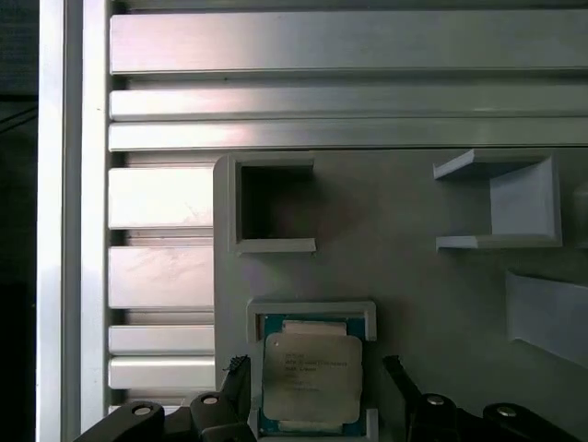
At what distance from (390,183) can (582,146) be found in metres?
0.10

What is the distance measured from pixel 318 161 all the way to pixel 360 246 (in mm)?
46

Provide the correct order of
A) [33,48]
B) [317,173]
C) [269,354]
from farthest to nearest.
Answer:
[33,48] > [317,173] > [269,354]

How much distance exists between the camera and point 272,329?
0.533 feet

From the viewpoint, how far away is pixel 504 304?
0.575 ft

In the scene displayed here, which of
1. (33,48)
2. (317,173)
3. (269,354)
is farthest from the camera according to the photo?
(33,48)

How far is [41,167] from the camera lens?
0.18 m

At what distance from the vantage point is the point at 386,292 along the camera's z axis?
17.5 centimetres

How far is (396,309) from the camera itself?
0.574 feet

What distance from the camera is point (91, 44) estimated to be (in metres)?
0.19

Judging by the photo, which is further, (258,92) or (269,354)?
(258,92)

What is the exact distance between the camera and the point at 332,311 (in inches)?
6.42

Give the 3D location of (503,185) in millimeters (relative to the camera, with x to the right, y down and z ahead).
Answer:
(96, -16, 166)

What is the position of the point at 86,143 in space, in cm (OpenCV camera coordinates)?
(-10.7, -4.0, 18.6)

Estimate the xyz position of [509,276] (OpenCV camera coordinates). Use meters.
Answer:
(0.104, 0.027, 0.175)

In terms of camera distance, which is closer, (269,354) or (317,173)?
(269,354)

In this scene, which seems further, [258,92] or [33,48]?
[33,48]

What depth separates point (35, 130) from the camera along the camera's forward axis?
1034 mm

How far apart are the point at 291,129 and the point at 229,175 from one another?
2.32 inches

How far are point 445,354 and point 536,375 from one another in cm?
4.5

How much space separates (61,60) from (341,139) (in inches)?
5.89

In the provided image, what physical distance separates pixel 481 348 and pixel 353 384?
67 mm

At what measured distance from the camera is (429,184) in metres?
0.18
